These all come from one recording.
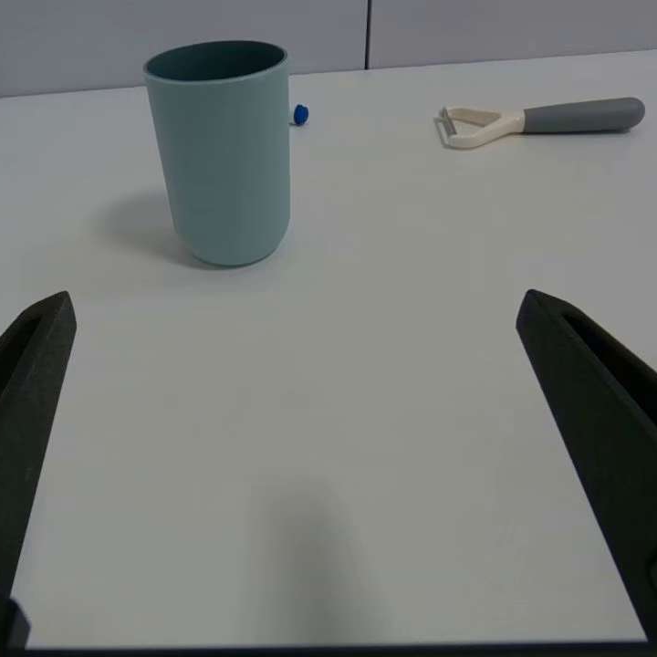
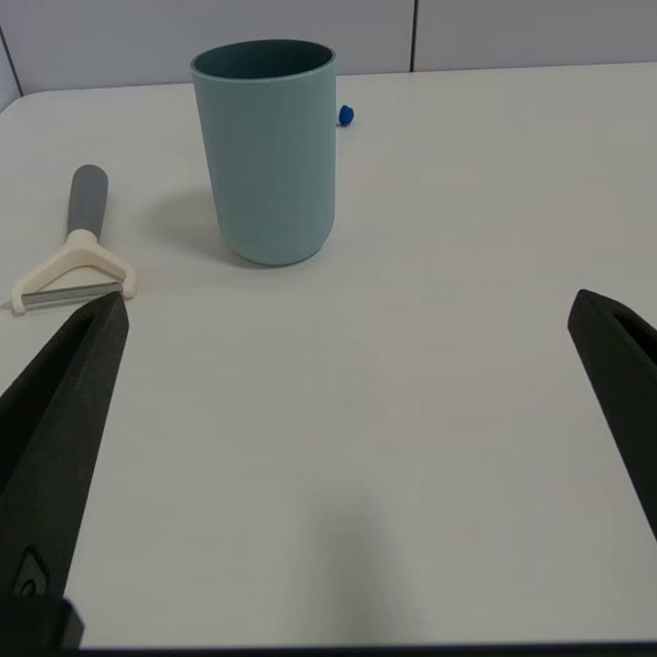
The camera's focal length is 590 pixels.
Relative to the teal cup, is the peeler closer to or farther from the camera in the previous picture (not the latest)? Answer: Farther
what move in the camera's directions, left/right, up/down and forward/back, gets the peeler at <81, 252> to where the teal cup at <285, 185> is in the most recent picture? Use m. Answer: Right 0.12 m / up 0.03 m / back 0.04 m
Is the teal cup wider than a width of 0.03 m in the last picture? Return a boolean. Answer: True
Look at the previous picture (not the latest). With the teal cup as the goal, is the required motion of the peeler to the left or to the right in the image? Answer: Left
